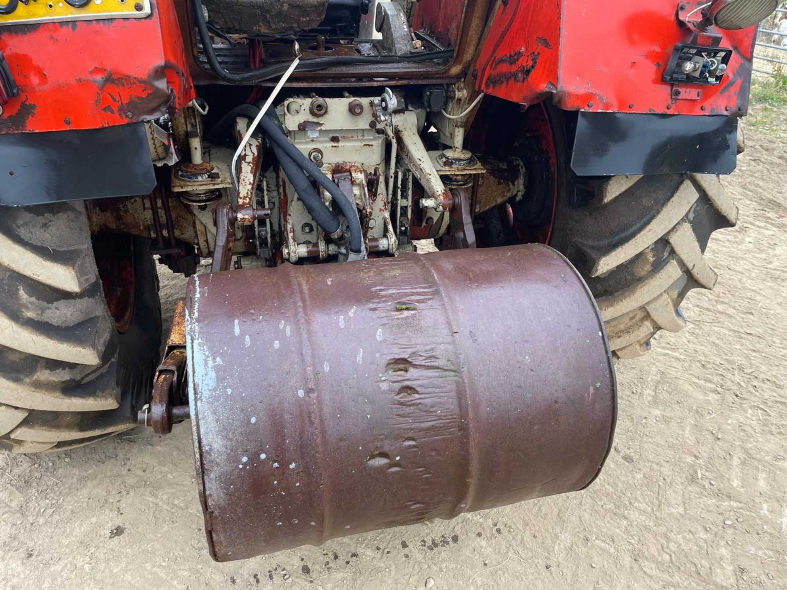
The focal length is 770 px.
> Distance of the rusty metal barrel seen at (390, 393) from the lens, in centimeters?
The rusty metal barrel seen at (390, 393) sits about 154.5 cm away.
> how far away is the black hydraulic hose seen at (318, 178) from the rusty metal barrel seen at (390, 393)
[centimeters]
About 70.6 cm.
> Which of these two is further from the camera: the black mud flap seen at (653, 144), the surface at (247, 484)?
The black mud flap seen at (653, 144), it's more distant.
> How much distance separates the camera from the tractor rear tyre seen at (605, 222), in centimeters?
Somewhere near 200.8 cm.
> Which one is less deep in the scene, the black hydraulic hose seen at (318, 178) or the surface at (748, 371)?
the black hydraulic hose seen at (318, 178)
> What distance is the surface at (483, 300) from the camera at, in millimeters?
It's roughly 1628 mm from the lens.
